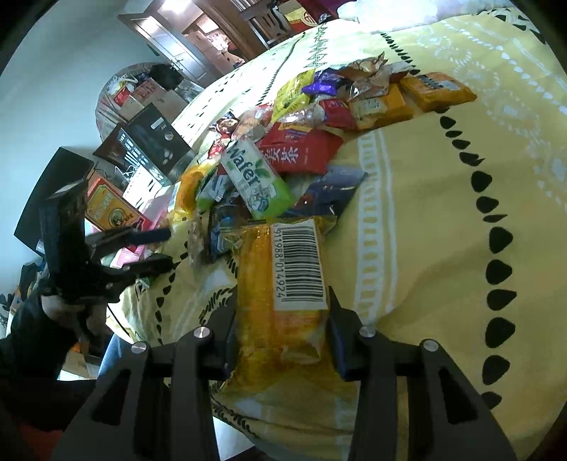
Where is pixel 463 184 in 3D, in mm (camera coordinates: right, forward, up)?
(127, 111, 36)

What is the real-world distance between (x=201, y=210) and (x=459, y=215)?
0.936 feet

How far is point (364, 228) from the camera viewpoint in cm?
14.4

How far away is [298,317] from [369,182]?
0.401 ft

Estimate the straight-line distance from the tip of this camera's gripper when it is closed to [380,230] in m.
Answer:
0.076

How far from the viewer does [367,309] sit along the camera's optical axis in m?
0.115

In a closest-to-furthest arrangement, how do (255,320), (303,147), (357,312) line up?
(255,320)
(357,312)
(303,147)

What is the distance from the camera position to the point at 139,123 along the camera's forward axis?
0.336 m

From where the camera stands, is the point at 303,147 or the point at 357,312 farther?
the point at 303,147

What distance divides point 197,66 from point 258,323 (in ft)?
9.617

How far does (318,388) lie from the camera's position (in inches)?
4.15

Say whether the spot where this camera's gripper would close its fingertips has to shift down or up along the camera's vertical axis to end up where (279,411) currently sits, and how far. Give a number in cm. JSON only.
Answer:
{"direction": "down", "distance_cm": 7.9}

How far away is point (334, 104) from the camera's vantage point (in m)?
0.200

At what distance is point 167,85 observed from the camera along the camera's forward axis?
5.093ft

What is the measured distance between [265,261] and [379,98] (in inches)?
8.53

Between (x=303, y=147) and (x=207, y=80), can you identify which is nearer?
(x=303, y=147)

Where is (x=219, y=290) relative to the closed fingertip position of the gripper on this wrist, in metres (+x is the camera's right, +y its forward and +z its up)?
(-0.058, 0.056, -0.013)

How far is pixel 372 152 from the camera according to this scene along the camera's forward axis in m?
0.174

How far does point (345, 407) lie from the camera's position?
92 millimetres

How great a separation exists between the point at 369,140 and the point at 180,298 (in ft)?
0.840

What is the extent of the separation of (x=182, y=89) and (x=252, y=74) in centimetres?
160.5

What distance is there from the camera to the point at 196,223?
0.876ft

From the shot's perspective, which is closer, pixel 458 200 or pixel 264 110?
pixel 458 200

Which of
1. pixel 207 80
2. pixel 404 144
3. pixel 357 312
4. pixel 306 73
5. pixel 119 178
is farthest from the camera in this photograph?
pixel 207 80

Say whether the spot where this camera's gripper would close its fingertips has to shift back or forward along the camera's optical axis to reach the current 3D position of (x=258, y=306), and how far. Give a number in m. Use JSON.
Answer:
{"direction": "back", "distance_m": 0.036}

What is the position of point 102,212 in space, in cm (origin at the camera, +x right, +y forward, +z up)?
(-31.2, 28.0, 4.1)

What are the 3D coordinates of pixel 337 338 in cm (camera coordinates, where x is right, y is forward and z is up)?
(2.1, 7.5, -3.9)
